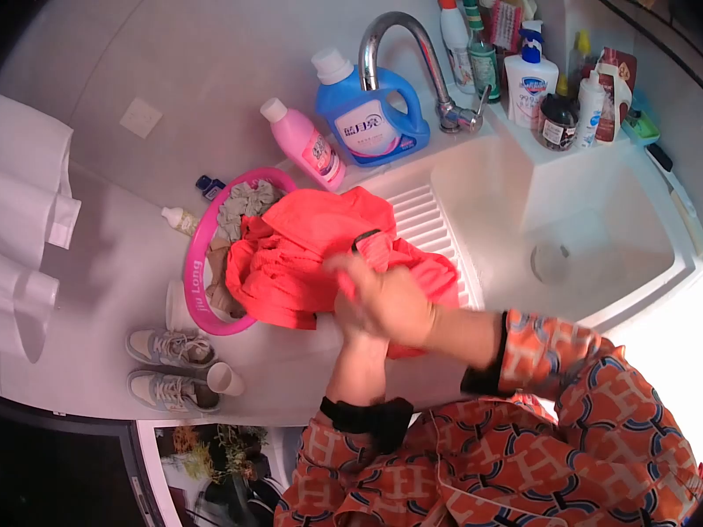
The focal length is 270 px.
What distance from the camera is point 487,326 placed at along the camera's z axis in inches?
9.46

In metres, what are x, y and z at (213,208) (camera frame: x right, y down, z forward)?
(-0.343, -0.138, 0.598)

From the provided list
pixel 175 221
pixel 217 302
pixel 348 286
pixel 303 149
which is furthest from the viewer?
pixel 175 221

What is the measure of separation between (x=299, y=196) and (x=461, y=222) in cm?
36.6

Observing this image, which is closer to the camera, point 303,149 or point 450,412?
point 450,412

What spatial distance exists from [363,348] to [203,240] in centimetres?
50.6

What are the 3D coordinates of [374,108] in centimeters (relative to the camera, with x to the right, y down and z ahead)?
(3.8, -26.7, 40.8)

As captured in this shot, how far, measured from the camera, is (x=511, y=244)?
0.537 metres

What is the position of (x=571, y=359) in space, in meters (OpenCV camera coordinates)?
(0.209, 0.090, 0.180)

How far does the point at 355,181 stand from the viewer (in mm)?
562

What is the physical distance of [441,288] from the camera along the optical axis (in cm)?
33.0

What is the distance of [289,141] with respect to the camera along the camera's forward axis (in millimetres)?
434

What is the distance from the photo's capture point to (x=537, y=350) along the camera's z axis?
0.205m

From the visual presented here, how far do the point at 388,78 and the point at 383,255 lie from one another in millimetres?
305

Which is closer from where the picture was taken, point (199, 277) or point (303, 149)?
point (303, 149)

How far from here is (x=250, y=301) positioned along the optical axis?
0.411 metres

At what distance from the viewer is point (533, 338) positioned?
212 millimetres

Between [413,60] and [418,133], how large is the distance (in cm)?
16.9

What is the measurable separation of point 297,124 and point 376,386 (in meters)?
0.435

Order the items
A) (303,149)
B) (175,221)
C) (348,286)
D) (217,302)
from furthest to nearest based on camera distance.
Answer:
(175,221)
(217,302)
(303,149)
(348,286)

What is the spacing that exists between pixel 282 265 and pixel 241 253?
17.9 cm

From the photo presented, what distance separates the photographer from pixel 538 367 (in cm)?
19.8

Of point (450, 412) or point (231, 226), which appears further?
point (231, 226)
